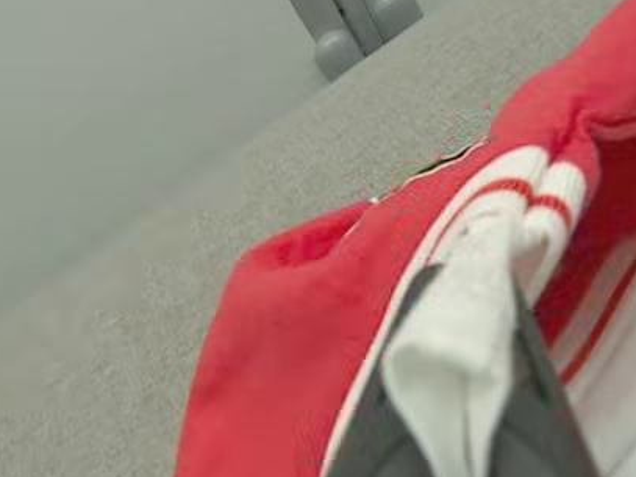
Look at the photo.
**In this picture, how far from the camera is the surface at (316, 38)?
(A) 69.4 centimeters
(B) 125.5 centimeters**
(A)

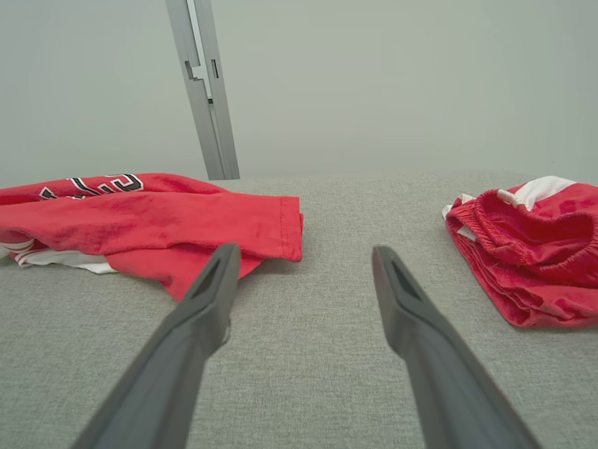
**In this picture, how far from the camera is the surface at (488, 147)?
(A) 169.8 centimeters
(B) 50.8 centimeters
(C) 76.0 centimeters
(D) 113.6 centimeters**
(C)

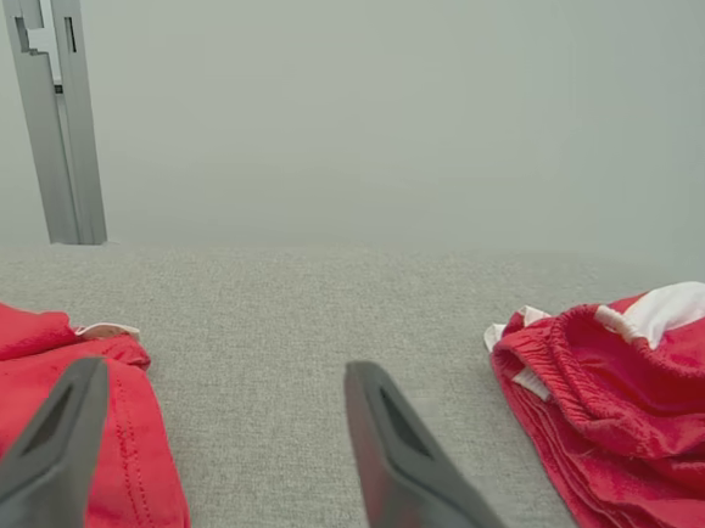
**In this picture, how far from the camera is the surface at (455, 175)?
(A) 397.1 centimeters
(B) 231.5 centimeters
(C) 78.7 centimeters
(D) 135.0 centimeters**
(C)

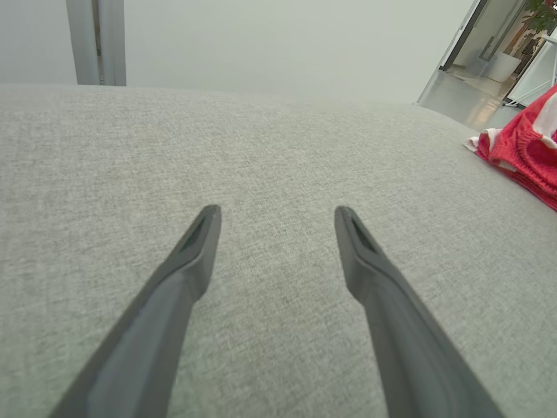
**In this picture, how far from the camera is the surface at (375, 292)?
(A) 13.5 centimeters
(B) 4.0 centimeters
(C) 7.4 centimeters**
(C)

